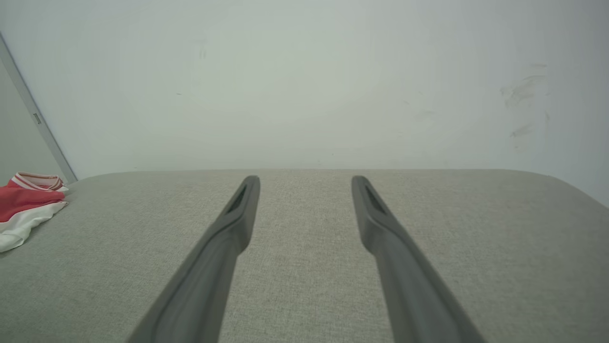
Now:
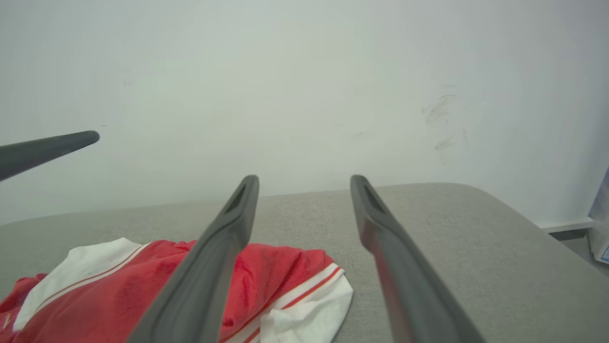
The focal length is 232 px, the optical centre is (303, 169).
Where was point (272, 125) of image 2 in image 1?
[338, 98]
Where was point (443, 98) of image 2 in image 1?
[530, 78]
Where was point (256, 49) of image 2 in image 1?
[332, 19]
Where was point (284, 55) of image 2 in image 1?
[359, 26]
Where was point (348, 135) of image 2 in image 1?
[416, 112]
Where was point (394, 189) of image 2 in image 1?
[466, 170]
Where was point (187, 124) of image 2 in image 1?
[257, 93]
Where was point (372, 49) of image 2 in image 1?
[455, 21]
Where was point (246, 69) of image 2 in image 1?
[319, 40]
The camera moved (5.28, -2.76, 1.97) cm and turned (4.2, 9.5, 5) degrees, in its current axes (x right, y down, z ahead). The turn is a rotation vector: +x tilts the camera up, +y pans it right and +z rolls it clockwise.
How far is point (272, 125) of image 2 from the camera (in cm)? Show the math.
Match in image 1: (338, 98)
Lens distortion: small
Without the rotation = (338, 98) rotated by (-4.2, -9.5, -5) degrees = (294, 116)
Disparity in x = 294 − 272 = 22 px
Pixels from centre = 294 − 303 = -9 px
Depth = (focal length × move right − pixels from centre × move ahead) / disparity = (232 × 5.28 − (-9) × 1.97) / 22 = (1224.96 − (-17.73)) / 22 = 1242.69 / 22 = 56.5 cm
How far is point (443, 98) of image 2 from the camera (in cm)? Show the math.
Match in image 1: (530, 78)
Lens distortion: too large to triangulate
Estimated depth ≈ 53.8 cm
